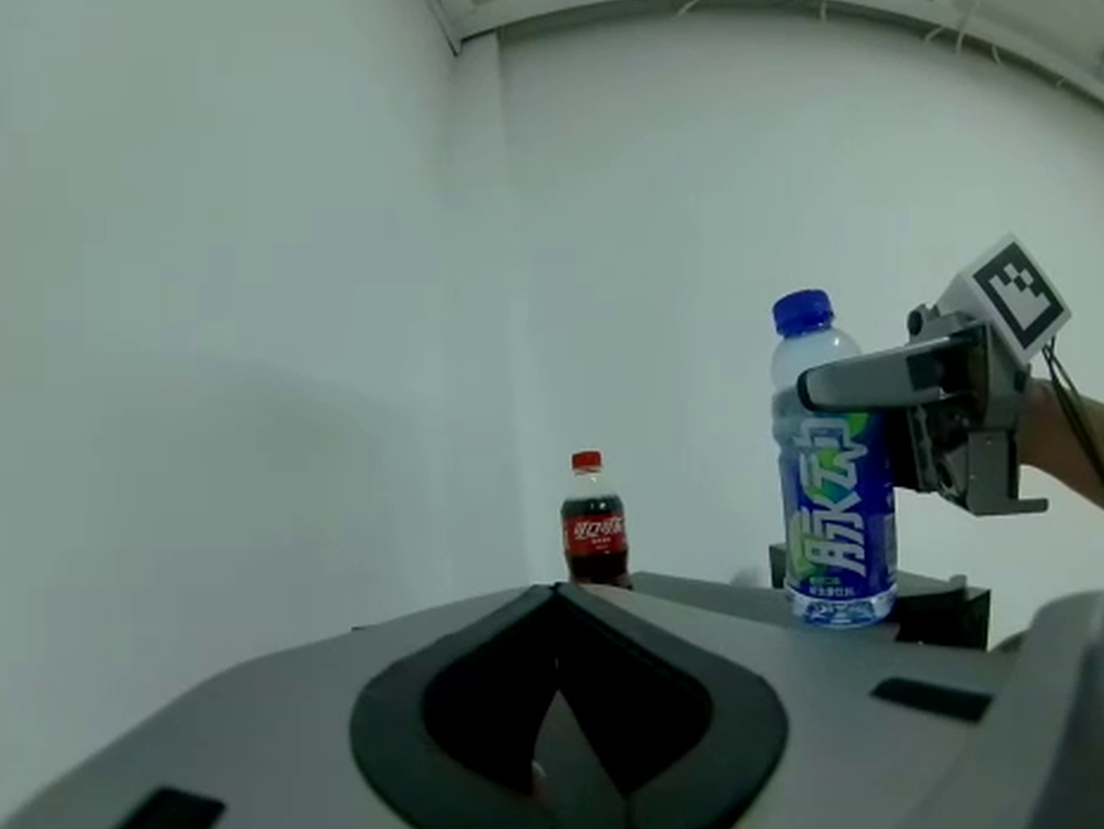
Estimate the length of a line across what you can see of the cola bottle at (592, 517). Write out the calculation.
Real size ≈ 5.9 cm
Opposite edges: (561, 517), (625, 517)
Size in the image = 625 − 561 = 64 px
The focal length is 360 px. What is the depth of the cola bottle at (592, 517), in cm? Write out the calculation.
Distance = focal length × real size / size in the image = 360 × 5.9 / 64 = 33.2 cm
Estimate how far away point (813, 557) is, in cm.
19.1
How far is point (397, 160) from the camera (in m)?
0.606
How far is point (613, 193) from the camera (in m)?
0.746
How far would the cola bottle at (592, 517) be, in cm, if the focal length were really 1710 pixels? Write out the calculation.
Distance = focal length × real size / size in the image = 1710 × 5.9 / 64 = 157.6 cm
